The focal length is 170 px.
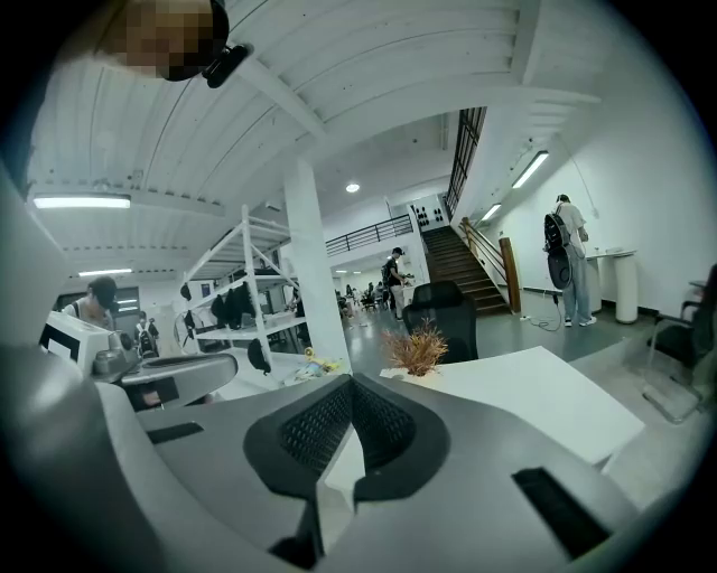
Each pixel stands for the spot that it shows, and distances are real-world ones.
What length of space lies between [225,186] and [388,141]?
476.9 cm

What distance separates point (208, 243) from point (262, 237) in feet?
7.813

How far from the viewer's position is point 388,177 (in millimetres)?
5497

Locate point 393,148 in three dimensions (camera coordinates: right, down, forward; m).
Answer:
(1.205, -4.510, 4.377)

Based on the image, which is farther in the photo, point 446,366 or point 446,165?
point 446,165

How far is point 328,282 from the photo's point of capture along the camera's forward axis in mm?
1532

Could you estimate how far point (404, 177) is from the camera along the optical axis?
537.7 centimetres

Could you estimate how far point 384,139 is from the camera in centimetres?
395.3

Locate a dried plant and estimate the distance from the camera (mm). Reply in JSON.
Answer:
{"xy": [417, 349], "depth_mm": 528}

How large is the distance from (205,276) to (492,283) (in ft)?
16.138

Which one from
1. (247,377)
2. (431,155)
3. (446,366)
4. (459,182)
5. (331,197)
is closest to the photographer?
(446,366)

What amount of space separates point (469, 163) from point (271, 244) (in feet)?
12.515

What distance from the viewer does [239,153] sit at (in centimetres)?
126.8

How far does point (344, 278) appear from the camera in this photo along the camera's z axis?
7.210 metres

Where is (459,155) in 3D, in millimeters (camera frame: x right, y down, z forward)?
(2330, -3037, 2838)

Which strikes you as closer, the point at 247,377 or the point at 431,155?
the point at 247,377

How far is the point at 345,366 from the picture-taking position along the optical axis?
1156mm

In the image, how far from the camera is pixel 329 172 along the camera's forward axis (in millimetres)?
5015
